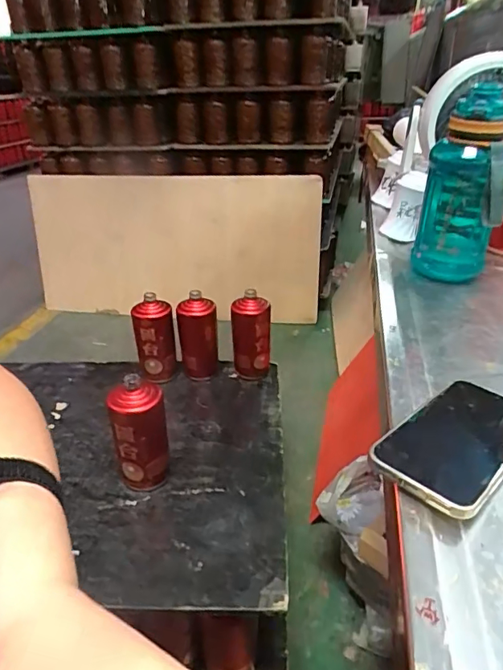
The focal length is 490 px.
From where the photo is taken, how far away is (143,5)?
4.928ft

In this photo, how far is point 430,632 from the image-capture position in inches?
9.80

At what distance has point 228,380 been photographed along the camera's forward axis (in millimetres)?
1046

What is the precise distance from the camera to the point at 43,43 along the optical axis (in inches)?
64.17

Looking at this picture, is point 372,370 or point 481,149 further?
point 372,370

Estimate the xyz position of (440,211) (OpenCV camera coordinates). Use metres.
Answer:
(0.251, -0.164, 0.655)

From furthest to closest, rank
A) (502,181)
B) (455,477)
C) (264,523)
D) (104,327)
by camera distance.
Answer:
(104,327)
(264,523)
(502,181)
(455,477)

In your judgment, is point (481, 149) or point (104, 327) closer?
point (481, 149)

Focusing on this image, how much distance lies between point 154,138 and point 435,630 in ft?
5.540

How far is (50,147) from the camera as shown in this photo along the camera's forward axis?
174.7 centimetres

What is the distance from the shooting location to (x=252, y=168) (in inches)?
65.88

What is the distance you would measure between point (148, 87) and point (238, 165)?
362 mm

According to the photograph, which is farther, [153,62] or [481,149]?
[153,62]

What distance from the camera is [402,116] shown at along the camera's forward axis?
1.220 meters

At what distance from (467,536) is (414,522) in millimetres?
31

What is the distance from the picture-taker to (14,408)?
31.9 centimetres

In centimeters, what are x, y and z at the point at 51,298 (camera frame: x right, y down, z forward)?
(-88.0, -16.1, 216.8)

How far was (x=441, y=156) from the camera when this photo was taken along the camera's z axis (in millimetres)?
615

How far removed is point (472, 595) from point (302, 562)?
0.851m

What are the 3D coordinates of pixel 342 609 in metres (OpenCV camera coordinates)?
(0.175, 0.525, 0.945)

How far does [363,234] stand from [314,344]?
3.369ft

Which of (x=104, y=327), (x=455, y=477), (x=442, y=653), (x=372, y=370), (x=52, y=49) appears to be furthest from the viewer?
(x=104, y=327)

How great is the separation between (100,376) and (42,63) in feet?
4.058
